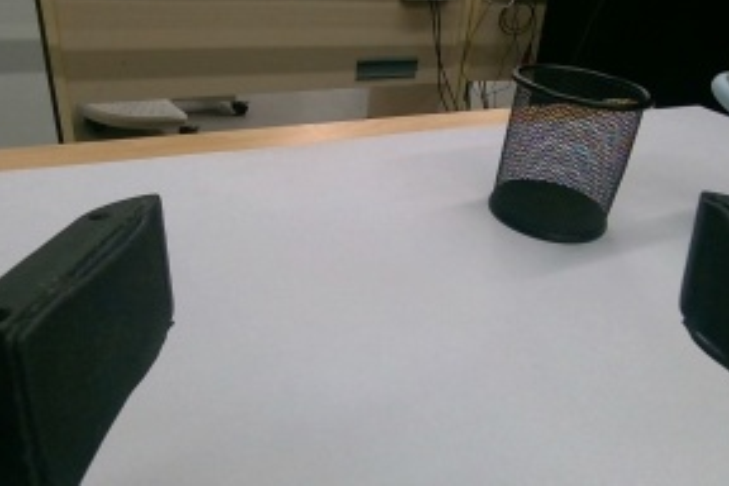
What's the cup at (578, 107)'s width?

74 millimetres or so.

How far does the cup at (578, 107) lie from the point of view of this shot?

I'd estimate 323 millimetres.

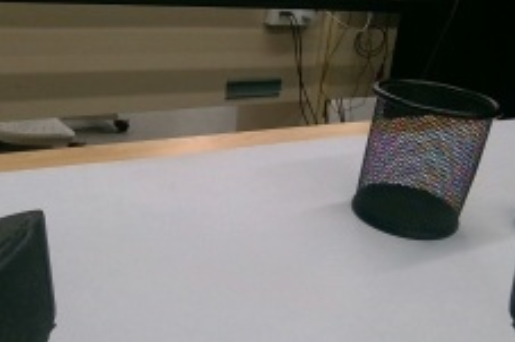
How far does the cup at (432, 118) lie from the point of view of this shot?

I'd estimate 321 millimetres.

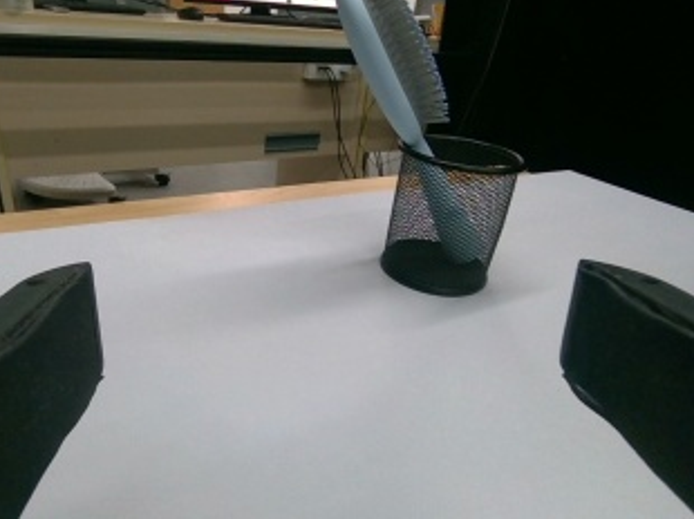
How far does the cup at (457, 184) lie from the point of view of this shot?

I'd estimate 319 millimetres.

